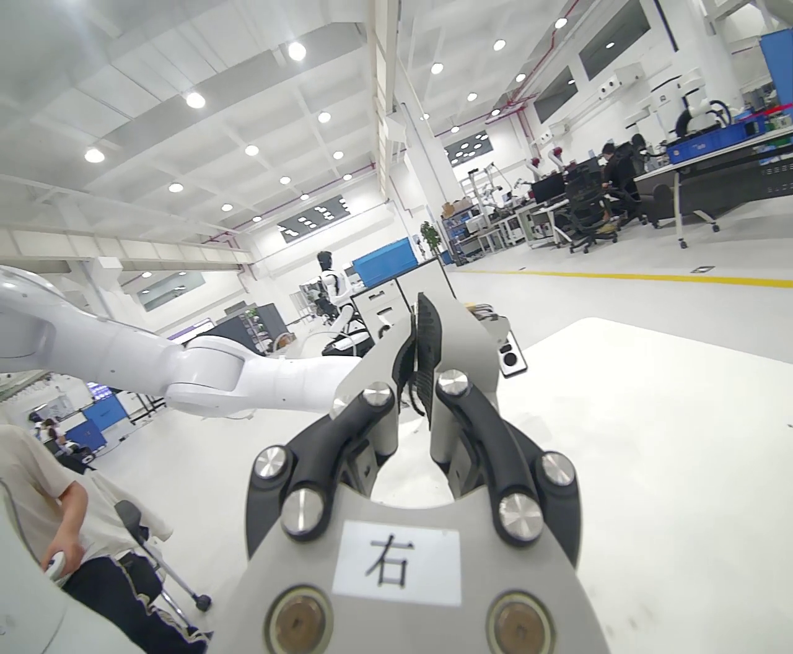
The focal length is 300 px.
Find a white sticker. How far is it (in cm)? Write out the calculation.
Position in the image: (384, 562)
Edge pixels: (338, 557), (460, 569)
Span in pixels = √((460 − 338)² + (569 − 557)²) = 123 px
Actual span ≈ 2.4 cm
Distance = focal length × actual span ÷ span in pixels = 300 × 2.4 ÷ 123 = 5.9 cm
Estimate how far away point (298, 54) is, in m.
3.071
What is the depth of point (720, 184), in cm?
205.2
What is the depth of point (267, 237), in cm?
651.8
